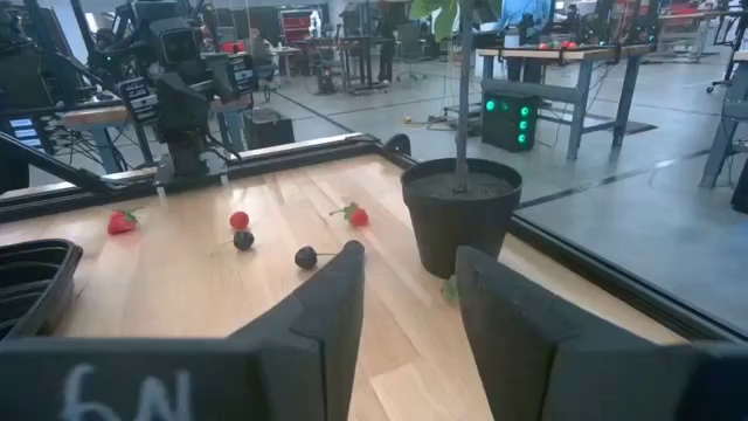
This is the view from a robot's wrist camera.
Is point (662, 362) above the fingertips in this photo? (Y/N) N.
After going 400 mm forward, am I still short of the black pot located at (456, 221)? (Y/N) N.
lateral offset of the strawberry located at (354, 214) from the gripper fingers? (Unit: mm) left: 39
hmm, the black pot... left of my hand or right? right
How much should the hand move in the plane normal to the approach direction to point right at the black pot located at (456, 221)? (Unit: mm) right: 64; down: 75
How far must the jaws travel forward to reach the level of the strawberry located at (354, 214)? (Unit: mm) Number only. 388
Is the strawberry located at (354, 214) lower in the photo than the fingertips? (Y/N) N.
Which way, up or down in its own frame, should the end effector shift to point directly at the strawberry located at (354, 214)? down
